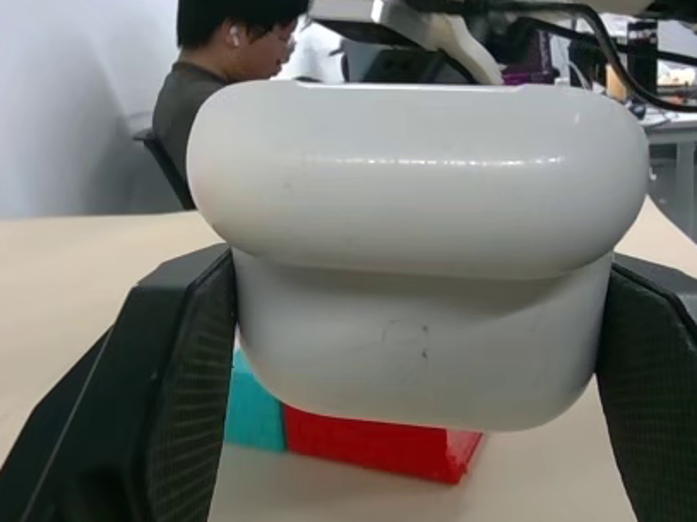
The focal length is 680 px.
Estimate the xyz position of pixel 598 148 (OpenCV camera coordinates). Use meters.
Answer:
(0.028, -0.013, 0.074)

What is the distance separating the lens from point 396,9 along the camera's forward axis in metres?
0.26

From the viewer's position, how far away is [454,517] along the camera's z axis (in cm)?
25.5

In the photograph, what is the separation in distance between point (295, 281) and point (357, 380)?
0.02 m

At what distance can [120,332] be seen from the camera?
7.4cm

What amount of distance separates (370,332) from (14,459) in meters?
0.04

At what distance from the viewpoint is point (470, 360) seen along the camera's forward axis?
0.286ft

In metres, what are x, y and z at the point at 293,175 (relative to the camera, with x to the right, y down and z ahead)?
(-0.006, -0.010, 0.079)

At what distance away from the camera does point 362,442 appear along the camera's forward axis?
28.5 cm

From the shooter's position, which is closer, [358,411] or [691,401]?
[691,401]

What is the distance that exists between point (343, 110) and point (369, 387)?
0.04 m

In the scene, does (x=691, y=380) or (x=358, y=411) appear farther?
(x=358, y=411)

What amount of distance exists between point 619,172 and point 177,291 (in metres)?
0.05

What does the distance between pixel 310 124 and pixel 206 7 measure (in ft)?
3.29

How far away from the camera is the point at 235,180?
8.1 cm

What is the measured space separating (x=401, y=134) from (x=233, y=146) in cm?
2.0

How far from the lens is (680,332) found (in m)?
0.07

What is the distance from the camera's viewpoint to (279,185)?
79 mm

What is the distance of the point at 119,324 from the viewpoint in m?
0.08

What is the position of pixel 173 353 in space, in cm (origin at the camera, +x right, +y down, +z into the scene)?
(-1.8, 1.0, 7.2)
